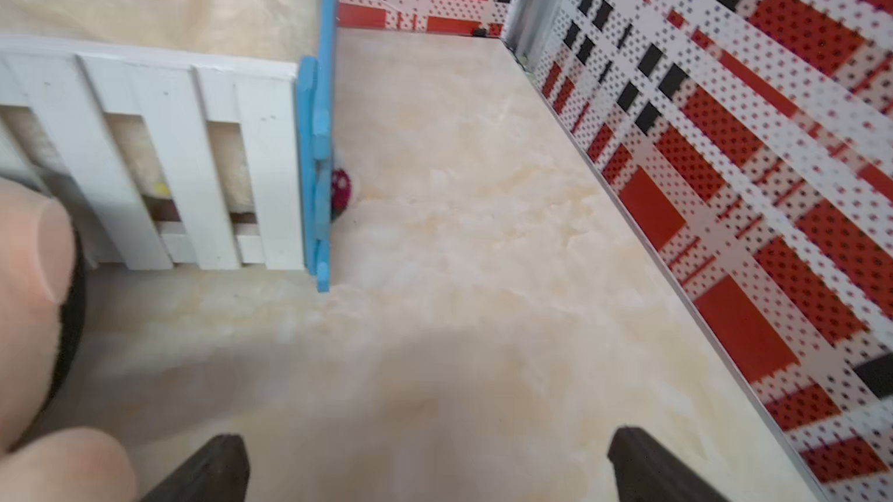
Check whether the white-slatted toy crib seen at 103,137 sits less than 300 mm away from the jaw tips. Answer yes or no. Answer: Yes
